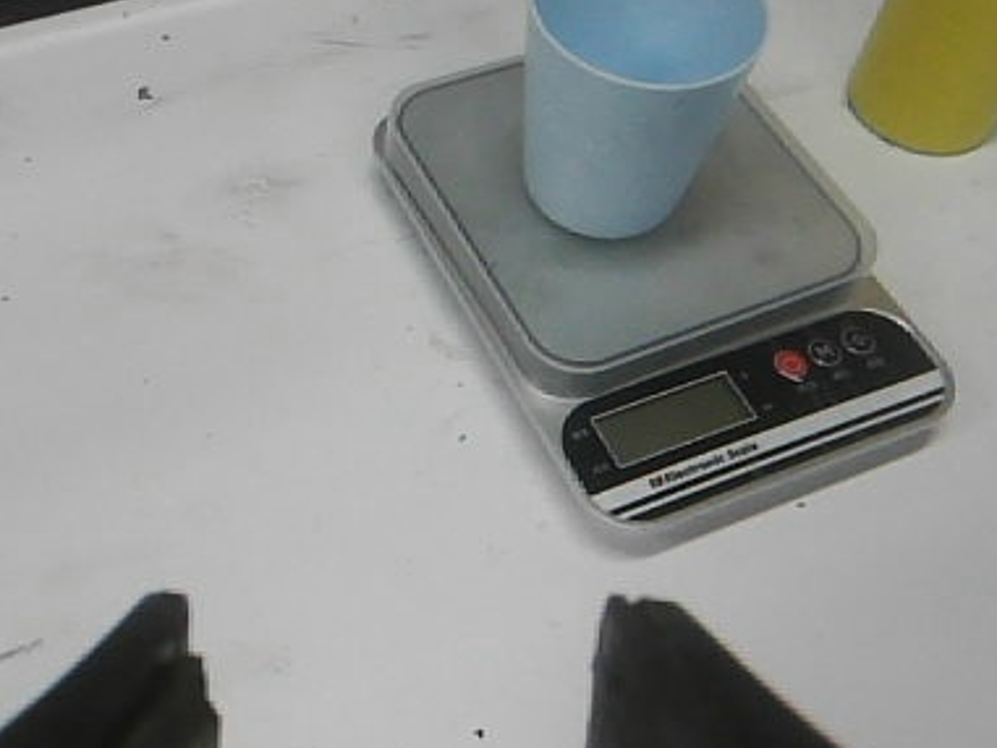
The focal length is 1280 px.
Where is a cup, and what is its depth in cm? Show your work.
Position in the image: (645, 19)
Endpoints: (523, 74), (737, 93)
Size in pixels = √((737 − 523)² + (93 − 74)²) = 215 px
Real size ≈ 6.6 cm
Distance = focal length × real size / size in pixels = 1280 × 6.6 / 215 = 39.3 cm
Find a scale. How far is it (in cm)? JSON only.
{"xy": [715, 364], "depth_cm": 44.4}
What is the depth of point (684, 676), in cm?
10.2
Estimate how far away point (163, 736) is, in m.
0.10
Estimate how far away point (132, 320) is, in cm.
46.7
